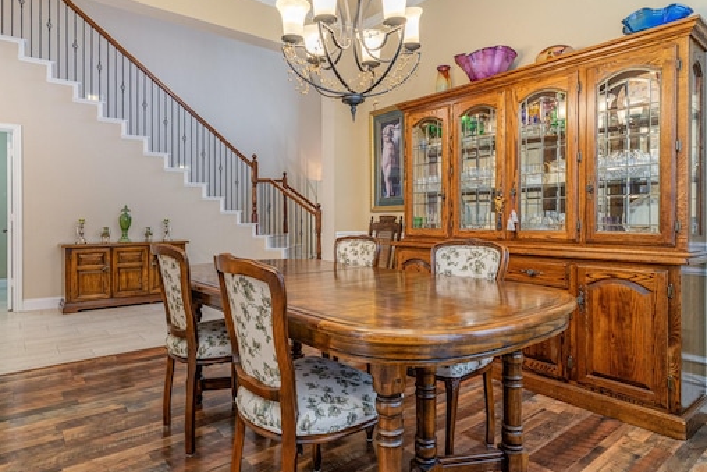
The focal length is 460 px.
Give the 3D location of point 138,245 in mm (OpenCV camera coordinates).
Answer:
(-2597, 116, 5490)

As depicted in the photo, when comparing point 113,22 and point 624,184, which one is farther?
point 113,22

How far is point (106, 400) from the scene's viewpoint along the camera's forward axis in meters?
2.64

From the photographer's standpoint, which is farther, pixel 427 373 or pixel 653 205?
pixel 653 205

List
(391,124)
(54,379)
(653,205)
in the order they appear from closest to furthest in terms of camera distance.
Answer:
(653,205)
(54,379)
(391,124)

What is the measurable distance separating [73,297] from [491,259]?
4.77m

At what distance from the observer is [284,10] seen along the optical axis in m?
2.36

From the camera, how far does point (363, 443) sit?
216 cm

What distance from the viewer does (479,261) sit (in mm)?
2407

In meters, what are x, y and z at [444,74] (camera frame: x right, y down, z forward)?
(0.72, -1.27, 3.57)

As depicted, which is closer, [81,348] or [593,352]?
[593,352]

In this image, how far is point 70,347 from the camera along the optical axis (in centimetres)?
373

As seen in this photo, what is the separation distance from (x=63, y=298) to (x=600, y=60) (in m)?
5.80

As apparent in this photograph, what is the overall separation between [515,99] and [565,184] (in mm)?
646

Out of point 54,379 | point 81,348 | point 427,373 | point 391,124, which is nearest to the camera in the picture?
point 427,373

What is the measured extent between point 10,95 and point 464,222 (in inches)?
203

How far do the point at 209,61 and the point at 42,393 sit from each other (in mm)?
5849

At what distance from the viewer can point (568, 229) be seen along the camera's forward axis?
8.77 ft

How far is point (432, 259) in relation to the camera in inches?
103

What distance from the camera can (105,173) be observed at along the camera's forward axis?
224 inches

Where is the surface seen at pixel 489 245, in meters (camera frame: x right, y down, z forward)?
(0.71, 0.05, 2.39)

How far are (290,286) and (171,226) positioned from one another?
469 centimetres

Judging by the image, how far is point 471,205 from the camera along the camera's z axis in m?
3.27
